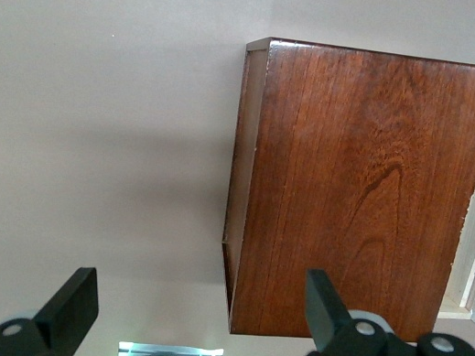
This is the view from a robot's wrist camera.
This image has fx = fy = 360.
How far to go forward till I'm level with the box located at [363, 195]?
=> 22.4 cm.
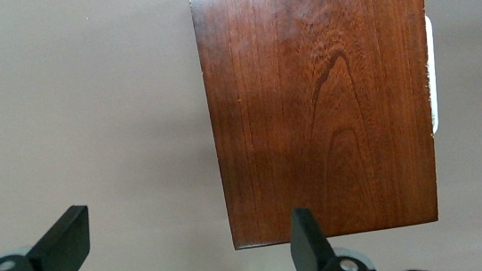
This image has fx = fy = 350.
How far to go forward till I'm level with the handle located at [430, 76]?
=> 23.2 cm.
